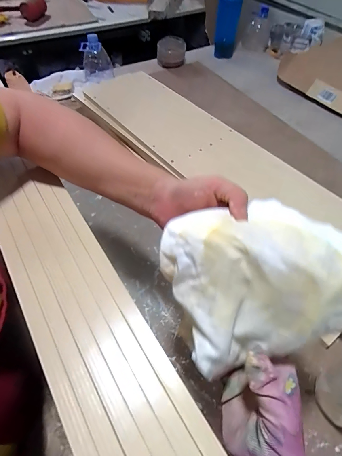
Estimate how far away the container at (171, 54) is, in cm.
99.5
